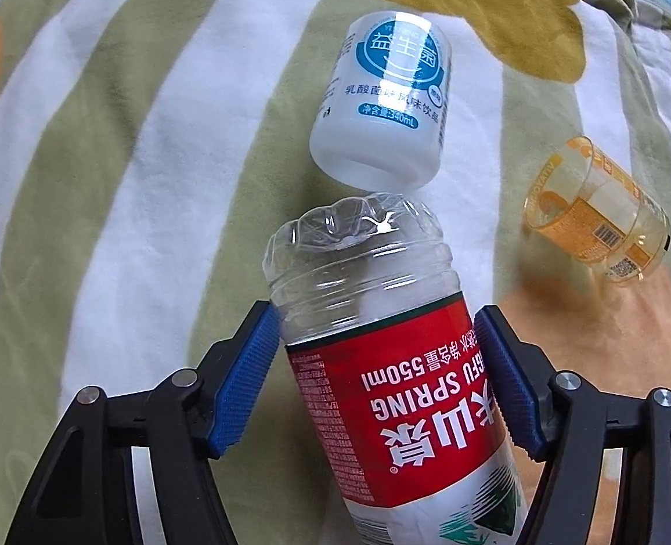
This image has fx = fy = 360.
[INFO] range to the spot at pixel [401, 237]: 10 centimetres
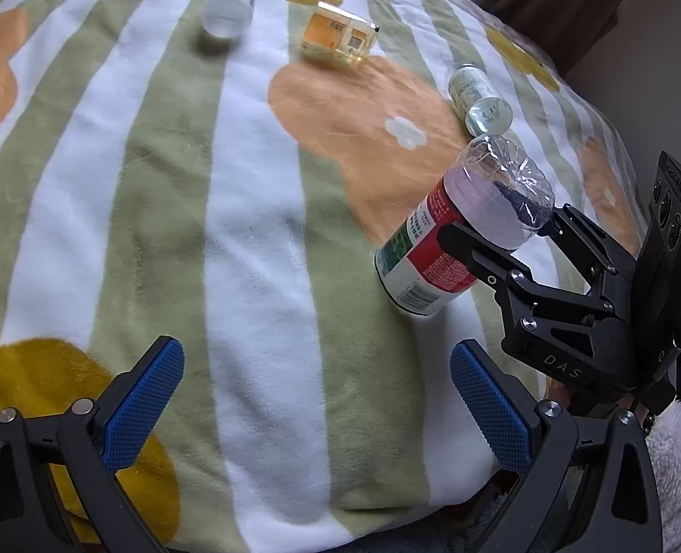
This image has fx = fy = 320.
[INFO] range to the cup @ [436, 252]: 18 centimetres
